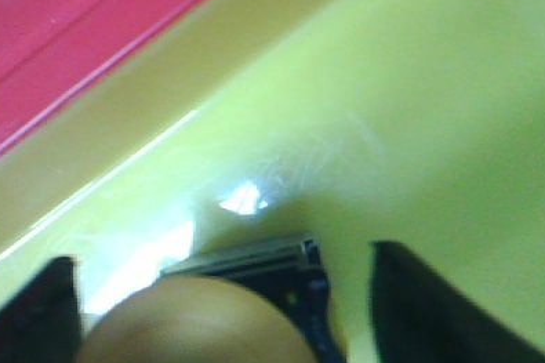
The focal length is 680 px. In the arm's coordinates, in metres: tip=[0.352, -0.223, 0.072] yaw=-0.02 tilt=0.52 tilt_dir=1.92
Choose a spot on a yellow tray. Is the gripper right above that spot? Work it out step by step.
Yellow tray: at (431, 73)
Spot straight below the gripper: (236, 303)
Offset right in the picture ≈ 0.039 m
Offset up in the picture ≈ 0.047 m
Picture right, in the arm's axes = (cos(yaw), sin(yaw)) = (cos(-0.02), sin(-0.02)) = (1.000, -0.020)
Picture up, in the arm's axes = (-sin(yaw), cos(yaw)) = (0.020, 1.000)
Move = offset right × picture right + offset up × picture up = 0.039 × (1.000, -0.020) + 0.047 × (0.020, 1.000) = (0.040, 0.046) m
Target = tip + move = (0.352, -0.223) + (0.040, 0.046) = (0.392, -0.177) m
Distance to move = √(0.040² + 0.046²) = 0.061 m
Lined up (within 0.02 m)? 0.061 ≥ 0.02, so no
